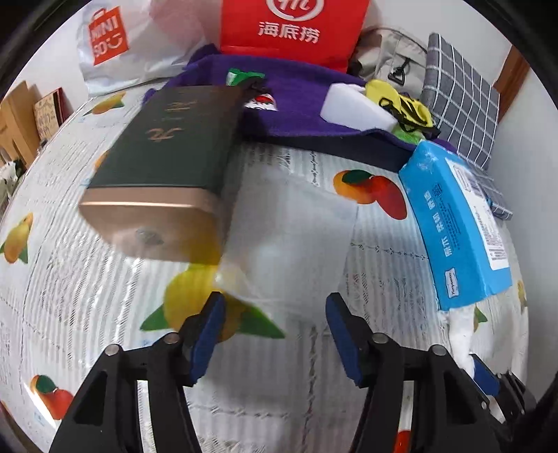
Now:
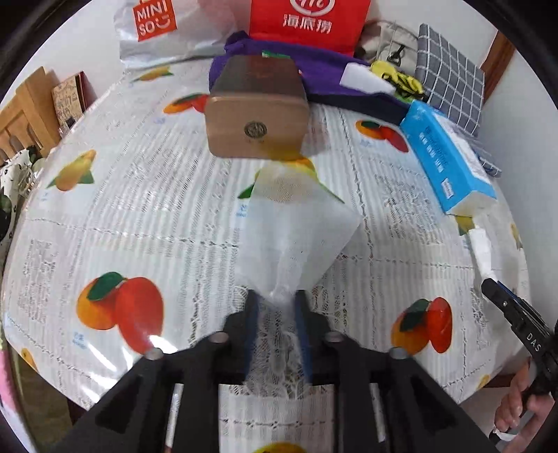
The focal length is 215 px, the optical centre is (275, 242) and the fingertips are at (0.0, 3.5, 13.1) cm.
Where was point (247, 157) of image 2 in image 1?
[159, 259]
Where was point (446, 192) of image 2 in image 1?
[449, 288]
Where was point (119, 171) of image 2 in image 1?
[44, 257]
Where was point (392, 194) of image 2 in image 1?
[368, 305]
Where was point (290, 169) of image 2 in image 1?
[212, 281]
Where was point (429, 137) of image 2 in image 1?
[439, 201]
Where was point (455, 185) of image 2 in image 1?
[463, 282]
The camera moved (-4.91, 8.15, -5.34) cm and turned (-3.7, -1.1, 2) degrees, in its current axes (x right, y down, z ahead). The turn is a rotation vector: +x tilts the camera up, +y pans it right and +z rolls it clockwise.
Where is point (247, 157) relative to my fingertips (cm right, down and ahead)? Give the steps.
Match in image 1: (159, 259)
Lens distortion: too large to triangulate
Depth ~ 18.1 cm
Right of the camera ~ -2.5 cm
Down from the camera ~ -7.6 cm
From the fingertips = (right, down, depth) - fingertips = (-2.5, -7.6, 18.1) - (0.0, 3.5, 13.1) = (-2.5, -11.1, 5.0) cm
Would the fingertips close on that exact spot? no
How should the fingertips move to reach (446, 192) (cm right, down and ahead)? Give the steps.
Match in image 1: (449, 288)
Lens distortion: too large to triangulate
Depth ~ 18.7 cm
Right of the camera ~ 19.9 cm
Down from the camera ~ -5.7 cm
From the fingertips = (right, down, depth) - fingertips = (19.9, -5.7, 18.7) - (0.0, 3.5, 13.1) = (19.9, -9.2, 5.6) cm
Would the fingertips close on that exact spot? no
